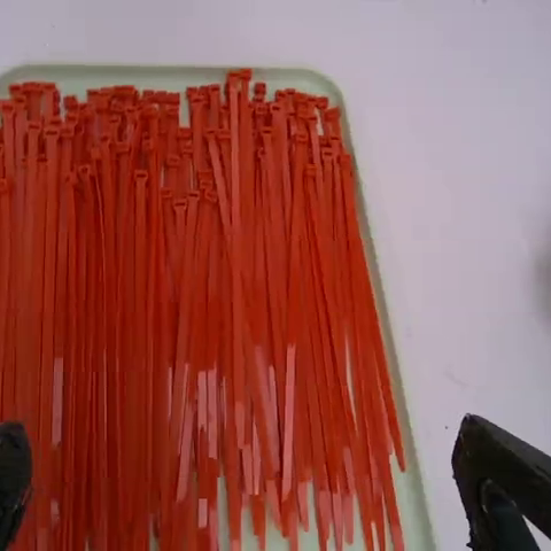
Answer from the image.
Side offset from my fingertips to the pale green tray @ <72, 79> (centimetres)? 12.5 cm left
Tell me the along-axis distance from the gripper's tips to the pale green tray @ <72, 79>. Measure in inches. 11.4 in
